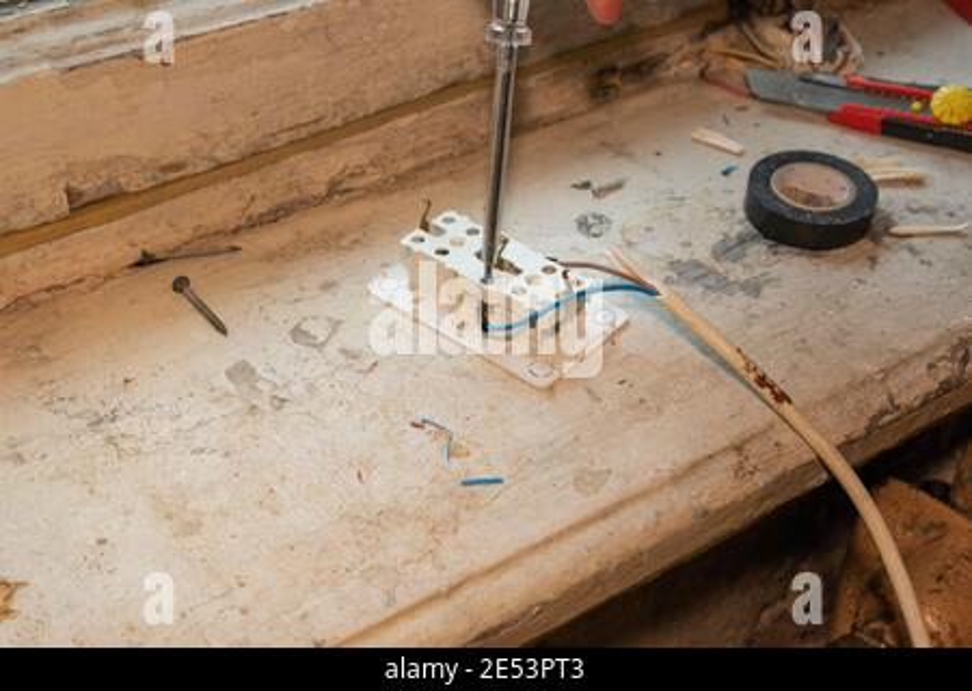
The estimate for the length of the blue wire at (571, 299) is 8.1 cm.
The real-world width of the blue wire at (571, 299) is close to 0.2 cm.
The straight-line distance between the beige electrical cable at (811, 441) and the metal screw on surface at (199, 303) is 28.3 cm.
distance from the socket faceplate at (506, 301) to the black insulating tape roll at (811, 199) is roughly 17.1 cm
The range from the camera to the blue wire at (571, 299) is 81.9 cm.
